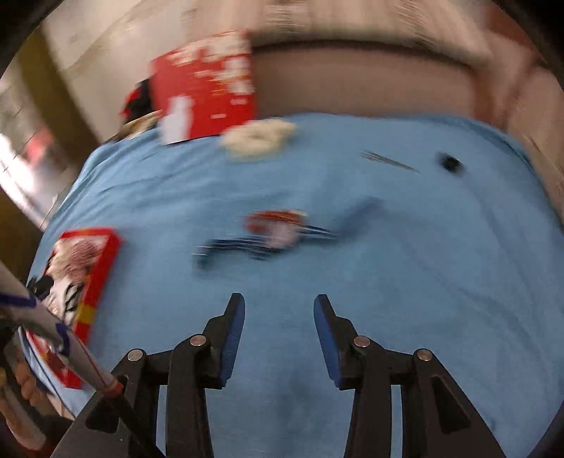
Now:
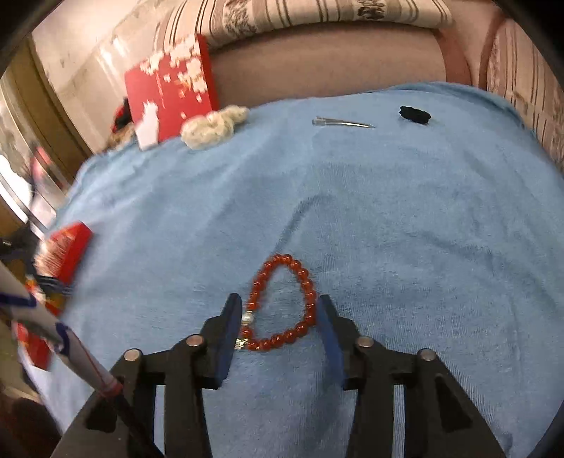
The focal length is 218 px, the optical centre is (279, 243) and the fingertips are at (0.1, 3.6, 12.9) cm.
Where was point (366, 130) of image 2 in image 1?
[409, 173]
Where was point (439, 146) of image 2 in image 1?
[466, 197]
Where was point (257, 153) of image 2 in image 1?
[310, 179]
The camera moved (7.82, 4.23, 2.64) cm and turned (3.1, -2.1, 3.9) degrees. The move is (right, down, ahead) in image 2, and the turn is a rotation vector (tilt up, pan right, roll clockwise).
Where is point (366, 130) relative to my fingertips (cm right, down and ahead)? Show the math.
Same point in image 1: (409, 173)
Lens distortion: too large to triangulate
Depth ≈ 23.0 cm
Right of the camera ≈ 10.9 cm
Down from the camera ≈ -14.1 cm
Offset = (right, down, depth) − fingertips = (10.9, -14.1, 23.0) − (0.1, 3.6, 12.9) = (10.8, -17.7, 10.1) cm
If I closed now, would that point be between the fingertips? no
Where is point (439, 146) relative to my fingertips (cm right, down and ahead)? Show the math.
Same point in image 1: (466, 197)
Lens distortion: too large to triangulate
Depth ≈ 17.8 cm
Right of the camera ≈ 18.2 cm
Down from the camera ≈ -10.9 cm
Offset = (right, down, depth) − fingertips = (18.2, -10.9, 17.8) − (0.1, 3.6, 12.9) = (18.1, -14.5, 4.9) cm
If I closed now, would that point be between the fingertips? no
